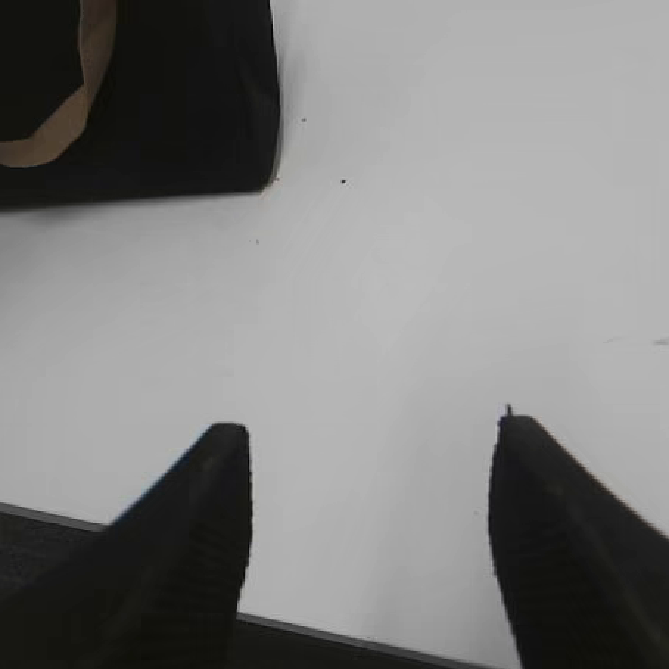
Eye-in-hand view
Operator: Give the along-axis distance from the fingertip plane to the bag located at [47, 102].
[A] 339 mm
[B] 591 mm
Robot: [A]
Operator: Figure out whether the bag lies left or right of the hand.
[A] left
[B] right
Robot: [A]
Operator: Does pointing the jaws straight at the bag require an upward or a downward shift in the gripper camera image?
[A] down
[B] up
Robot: [B]
